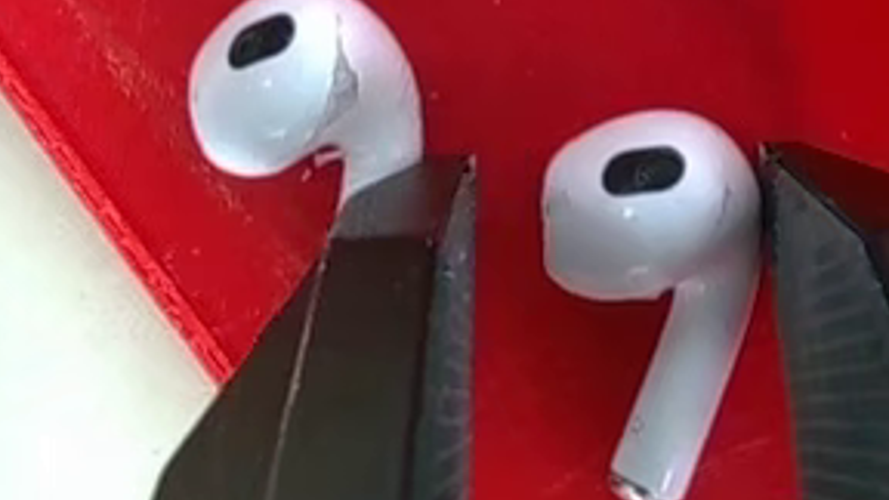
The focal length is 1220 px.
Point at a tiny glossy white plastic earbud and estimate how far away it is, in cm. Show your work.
Position in the image: (304, 75)
Edge pixels: (205, 149), (400, 43)
Apparent size = √((400 - 205)² + (149 - 43)²) = 222 px
Physical size ≈ 2.0 cm
Distance from the camera = focal length × physical size / apparent size = 1220 × 2.0 / 222 = 11.0 cm
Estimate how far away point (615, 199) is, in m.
0.102
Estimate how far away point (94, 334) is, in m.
0.118
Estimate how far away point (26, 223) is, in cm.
12.0
